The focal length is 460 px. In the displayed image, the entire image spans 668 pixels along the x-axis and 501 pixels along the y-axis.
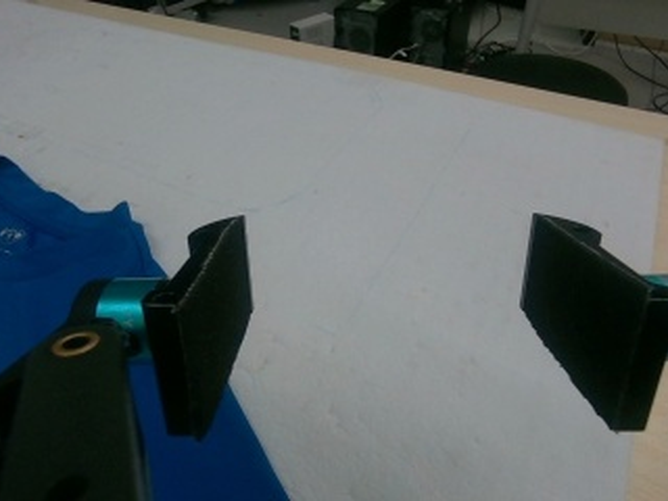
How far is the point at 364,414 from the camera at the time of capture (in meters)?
0.181

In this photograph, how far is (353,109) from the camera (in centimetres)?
35.7

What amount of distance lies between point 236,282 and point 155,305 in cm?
2.8

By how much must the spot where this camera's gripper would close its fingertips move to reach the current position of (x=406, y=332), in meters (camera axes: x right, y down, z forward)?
(0.022, 0.031, 0.095)

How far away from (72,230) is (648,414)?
277 millimetres

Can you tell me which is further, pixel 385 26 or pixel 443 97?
pixel 385 26

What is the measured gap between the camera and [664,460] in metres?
0.163

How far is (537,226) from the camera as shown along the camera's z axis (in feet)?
0.319

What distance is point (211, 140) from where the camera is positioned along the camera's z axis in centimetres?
33.1

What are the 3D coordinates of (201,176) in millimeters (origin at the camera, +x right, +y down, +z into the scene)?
(-87, -49, 300)

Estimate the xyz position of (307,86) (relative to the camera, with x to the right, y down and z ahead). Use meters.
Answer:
(-0.022, -0.140, 0.387)

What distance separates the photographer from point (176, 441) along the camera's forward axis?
0.576ft

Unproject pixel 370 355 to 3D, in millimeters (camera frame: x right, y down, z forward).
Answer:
(16, 46, 200)

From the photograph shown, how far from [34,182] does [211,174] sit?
114 millimetres

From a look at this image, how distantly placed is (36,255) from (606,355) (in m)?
0.268

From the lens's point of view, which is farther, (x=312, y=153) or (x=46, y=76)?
(x=46, y=76)

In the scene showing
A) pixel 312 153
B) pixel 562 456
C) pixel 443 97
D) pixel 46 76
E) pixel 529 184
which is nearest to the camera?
pixel 562 456

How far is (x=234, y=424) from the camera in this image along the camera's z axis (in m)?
0.179

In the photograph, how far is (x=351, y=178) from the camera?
29.2 centimetres

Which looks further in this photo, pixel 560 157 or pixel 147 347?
pixel 560 157

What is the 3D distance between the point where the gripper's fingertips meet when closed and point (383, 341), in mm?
100

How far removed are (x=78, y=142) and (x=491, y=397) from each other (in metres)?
0.327

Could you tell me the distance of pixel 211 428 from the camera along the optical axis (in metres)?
0.178

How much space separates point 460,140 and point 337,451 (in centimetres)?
23.1

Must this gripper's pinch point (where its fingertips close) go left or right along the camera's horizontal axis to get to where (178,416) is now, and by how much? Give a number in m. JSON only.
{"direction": "left", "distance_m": 0.036}

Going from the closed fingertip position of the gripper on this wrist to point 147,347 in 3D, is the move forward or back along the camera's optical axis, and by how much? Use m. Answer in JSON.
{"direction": "back", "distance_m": 0.035}

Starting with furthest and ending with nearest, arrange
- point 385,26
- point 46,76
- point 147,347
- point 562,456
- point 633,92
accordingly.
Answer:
point 633,92
point 385,26
point 46,76
point 562,456
point 147,347
